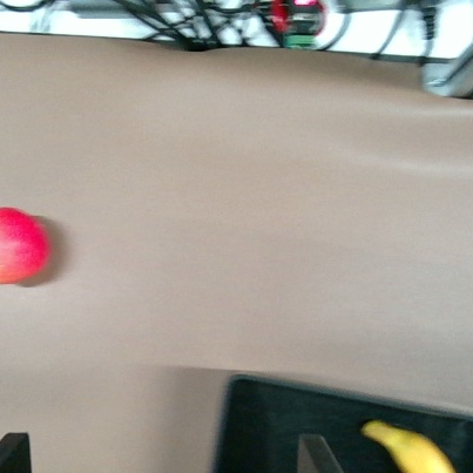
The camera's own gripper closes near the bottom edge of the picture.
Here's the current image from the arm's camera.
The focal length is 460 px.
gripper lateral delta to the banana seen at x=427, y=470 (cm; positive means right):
23
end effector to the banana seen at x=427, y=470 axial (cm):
25
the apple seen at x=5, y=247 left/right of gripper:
left
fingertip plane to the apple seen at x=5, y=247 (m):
0.26
